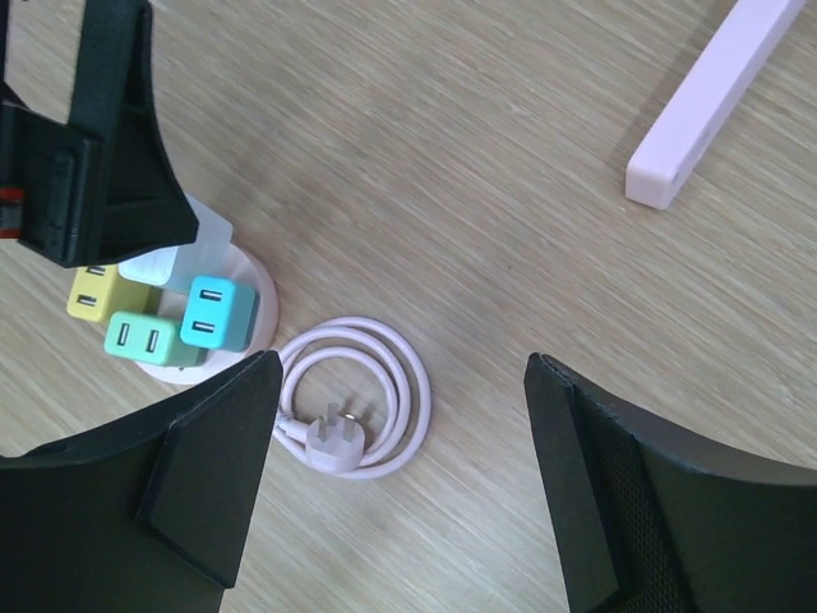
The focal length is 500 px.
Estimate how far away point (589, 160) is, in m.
0.34
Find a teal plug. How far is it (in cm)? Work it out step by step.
Position in the image: (146, 339)
Edges: (151, 363), (160, 317)
Span in the image = sqrt((160 - 151)**2 + (363 - 317)**2) = 47 px
Actual span ~ 2.5 cm
Distance = focal length * actual span / span in the image = 500 * 2.5 / 47 = 26.6 cm
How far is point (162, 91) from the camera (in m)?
0.38
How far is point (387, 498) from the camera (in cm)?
32.5
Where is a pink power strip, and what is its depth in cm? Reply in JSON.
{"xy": [753, 28], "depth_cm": 29.7}
